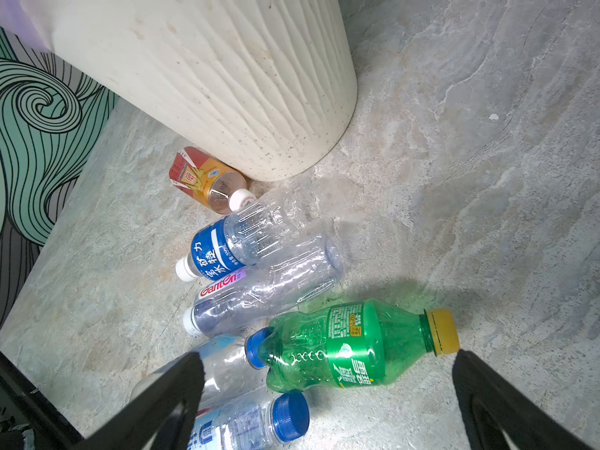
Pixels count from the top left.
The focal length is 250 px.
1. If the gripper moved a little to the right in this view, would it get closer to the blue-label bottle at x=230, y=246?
no
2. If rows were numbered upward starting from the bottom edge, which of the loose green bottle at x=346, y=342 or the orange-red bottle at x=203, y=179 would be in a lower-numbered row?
the loose green bottle
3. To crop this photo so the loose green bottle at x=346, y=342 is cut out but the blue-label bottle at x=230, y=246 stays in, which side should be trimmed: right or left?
right
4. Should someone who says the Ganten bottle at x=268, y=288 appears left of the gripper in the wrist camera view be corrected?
no
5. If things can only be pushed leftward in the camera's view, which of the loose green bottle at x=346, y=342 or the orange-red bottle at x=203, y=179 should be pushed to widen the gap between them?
the orange-red bottle
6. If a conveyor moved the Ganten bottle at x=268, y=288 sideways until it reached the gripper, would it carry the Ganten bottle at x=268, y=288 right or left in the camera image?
right
